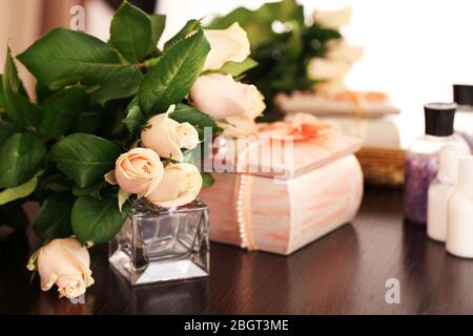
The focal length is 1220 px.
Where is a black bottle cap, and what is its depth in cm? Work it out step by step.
Position in the image: (439, 119)
Edges: (437, 135), (441, 103)
Size in pixels = sqrt((441 - 437)^2 + (135 - 103)^2) = 32 px
Physical size ≈ 3.4 cm
Depth = focal length * physical size / size in pixels = 1220 * 3.4 / 32 = 129.6 cm
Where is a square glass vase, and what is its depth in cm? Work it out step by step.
Position in the image: (162, 244)
Edges: (108, 257), (208, 232)
Size in pixels = sqrt((208 - 108)^2 + (257 - 232)^2) = 103 px
Physical size ≈ 9.8 cm
Depth = focal length * physical size / size in pixels = 1220 * 9.8 / 103 = 116.1 cm
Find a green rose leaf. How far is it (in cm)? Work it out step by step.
Position in the image: (80, 64)
Edges: (26, 49), (136, 80)
Size in pixels = sqrt((136 - 26)^2 + (80 - 49)^2) = 114 px
Physical size ≈ 10.8 cm
Depth = focal length * physical size / size in pixels = 1220 * 10.8 / 114 = 115.6 cm
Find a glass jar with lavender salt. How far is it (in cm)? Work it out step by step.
Position in the image: (428, 158)
Edges: (408, 218), (446, 103)
Size in pixels = sqrt((446 - 408)^2 + (218 - 103)^2) = 121 px
Physical size ≈ 12.9 cm
Depth = focal length * physical size / size in pixels = 1220 * 12.9 / 121 = 130.1 cm
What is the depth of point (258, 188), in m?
1.21
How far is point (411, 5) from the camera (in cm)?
146.0
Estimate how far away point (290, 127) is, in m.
1.30
